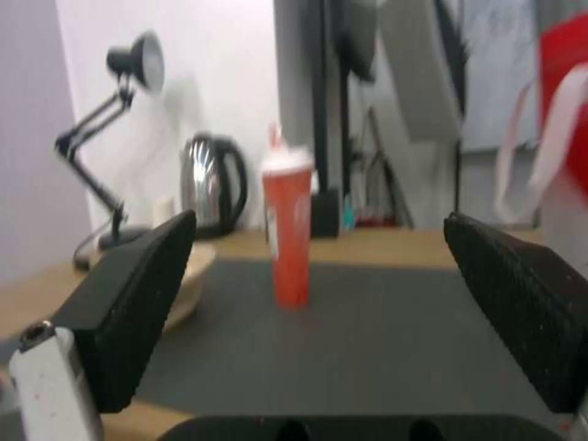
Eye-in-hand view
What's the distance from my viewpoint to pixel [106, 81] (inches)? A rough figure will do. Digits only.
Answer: 43
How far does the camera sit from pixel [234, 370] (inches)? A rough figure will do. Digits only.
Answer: 15
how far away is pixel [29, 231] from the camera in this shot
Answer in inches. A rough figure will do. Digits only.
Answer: 42
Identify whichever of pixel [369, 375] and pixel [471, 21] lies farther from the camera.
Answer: pixel [471, 21]
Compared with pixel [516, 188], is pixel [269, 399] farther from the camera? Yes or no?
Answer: No
